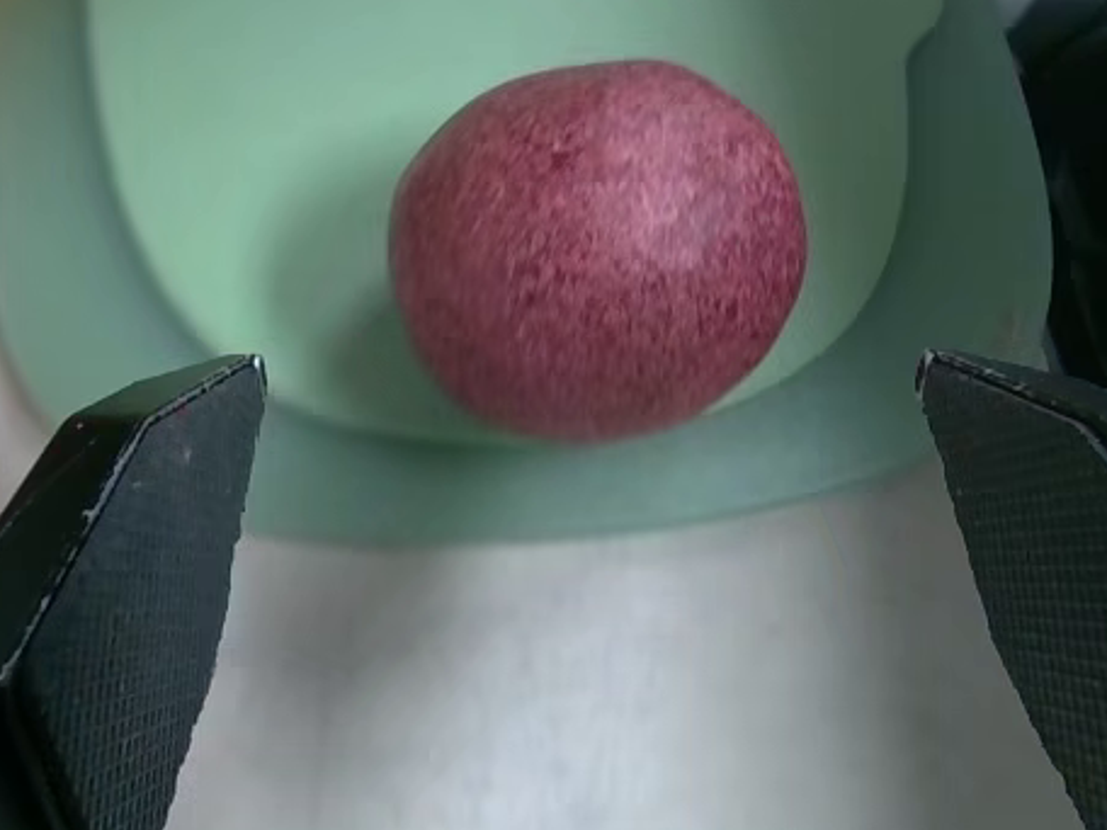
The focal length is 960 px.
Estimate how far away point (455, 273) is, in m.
0.13
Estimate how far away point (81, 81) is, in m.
0.18
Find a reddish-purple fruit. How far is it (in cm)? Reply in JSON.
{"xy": [600, 248], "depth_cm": 12.2}
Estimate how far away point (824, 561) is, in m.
0.17
